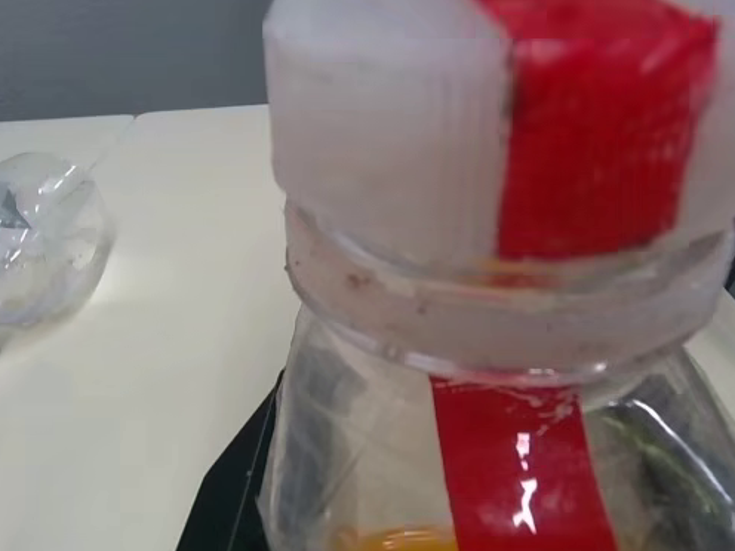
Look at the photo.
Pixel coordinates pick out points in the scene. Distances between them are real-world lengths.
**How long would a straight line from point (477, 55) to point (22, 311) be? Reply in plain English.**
The straight-line distance between point (477, 55) and point (22, 311) is 25.7 cm.

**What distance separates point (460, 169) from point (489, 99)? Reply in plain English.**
Going straight from point (460, 169) to point (489, 99) covers 1.3 cm.

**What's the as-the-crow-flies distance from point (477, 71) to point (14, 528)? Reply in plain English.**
The direct distance between point (477, 71) and point (14, 528) works out to 22.0 cm.

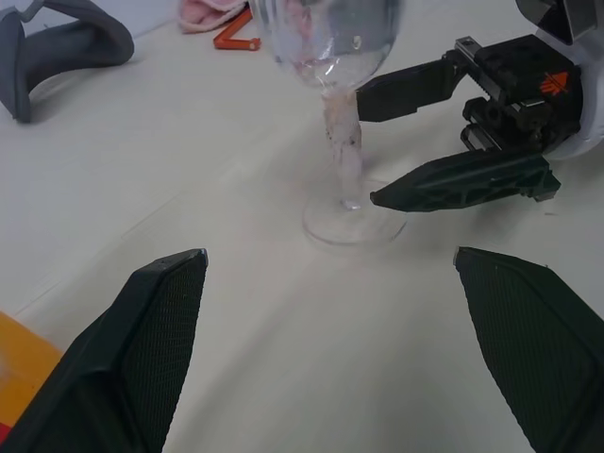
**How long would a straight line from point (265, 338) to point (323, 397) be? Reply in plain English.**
The straight-line distance between point (265, 338) and point (323, 397) is 4.3 cm.

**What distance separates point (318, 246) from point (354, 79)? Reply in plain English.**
Going straight from point (318, 246) to point (354, 79) covers 10.4 cm.

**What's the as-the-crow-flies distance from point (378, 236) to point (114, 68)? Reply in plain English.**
The direct distance between point (378, 236) and point (114, 68) works out to 45.3 cm.

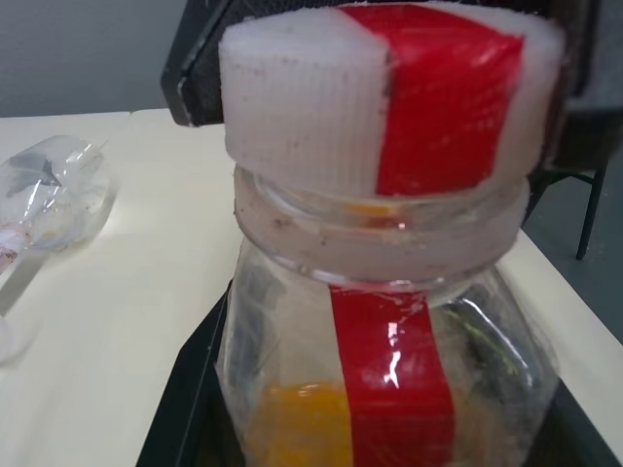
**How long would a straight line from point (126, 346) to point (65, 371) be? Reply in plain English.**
The straight-line distance between point (126, 346) and point (65, 371) is 3.2 cm.

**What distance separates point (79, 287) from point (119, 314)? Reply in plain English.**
Going straight from point (79, 287) to point (119, 314) covers 4.4 cm.

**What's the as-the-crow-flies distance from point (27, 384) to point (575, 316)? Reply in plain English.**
The direct distance between point (27, 384) and point (575, 316) works out to 31.6 cm.

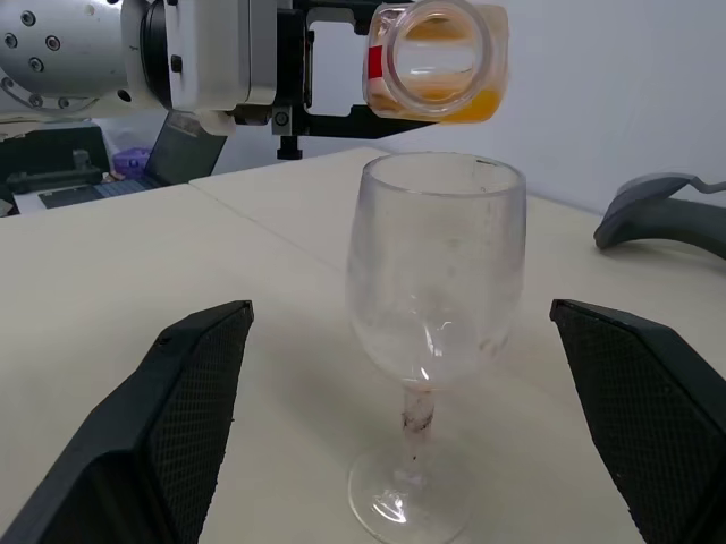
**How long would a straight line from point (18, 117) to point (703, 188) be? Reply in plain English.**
The straight-line distance between point (18, 117) and point (703, 188) is 56.0 cm.

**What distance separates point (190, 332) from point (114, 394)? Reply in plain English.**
Going straight from point (190, 332) to point (114, 394) covers 1.6 cm.

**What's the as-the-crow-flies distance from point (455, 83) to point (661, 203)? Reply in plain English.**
The direct distance between point (455, 83) and point (661, 203) works out to 45.3 cm.

